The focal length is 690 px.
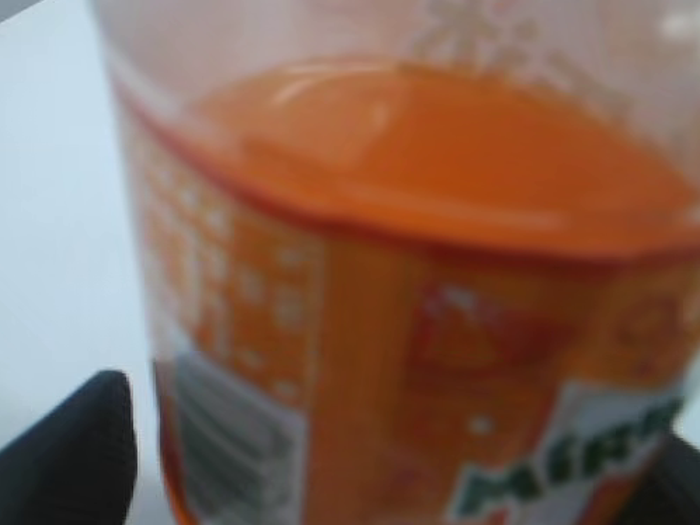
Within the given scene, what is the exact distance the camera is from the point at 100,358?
0.720ft

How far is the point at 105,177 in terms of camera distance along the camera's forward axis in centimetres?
28.5

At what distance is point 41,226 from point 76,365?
0.071 metres

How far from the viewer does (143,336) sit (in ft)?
0.752

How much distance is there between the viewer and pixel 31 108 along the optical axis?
0.318 meters

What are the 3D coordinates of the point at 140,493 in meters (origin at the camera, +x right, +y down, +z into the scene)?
(-0.058, 0.063, 0.194)

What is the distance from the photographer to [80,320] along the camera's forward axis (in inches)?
9.03

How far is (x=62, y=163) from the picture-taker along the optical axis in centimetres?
28.9

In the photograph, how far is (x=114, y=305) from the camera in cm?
23.5

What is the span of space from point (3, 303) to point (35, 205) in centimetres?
5.3

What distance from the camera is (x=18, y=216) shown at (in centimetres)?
26.3

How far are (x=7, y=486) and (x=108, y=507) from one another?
1.06 inches

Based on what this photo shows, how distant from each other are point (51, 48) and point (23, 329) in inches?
7.88

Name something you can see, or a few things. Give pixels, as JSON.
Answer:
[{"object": "bottle", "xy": [408, 296]}]

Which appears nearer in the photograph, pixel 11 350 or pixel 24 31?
pixel 11 350

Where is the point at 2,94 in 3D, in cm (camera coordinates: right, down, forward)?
(-16.7, -8.1, 32.4)

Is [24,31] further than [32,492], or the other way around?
[24,31]
